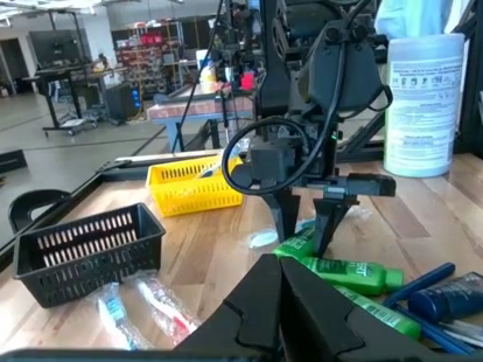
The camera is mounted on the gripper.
> Relative to the gripper, how far over to the left or right is the green bottle located at x=365, y=278 in centimetres?
Roughly 10.4 centimeters to the right for the green bottle located at x=365, y=278.
> State the lateral offset of the black tray located at x=121, y=246 with respect to the gripper tips. (Unit: centimetres)
I'd say 14.1 centimeters to the left.
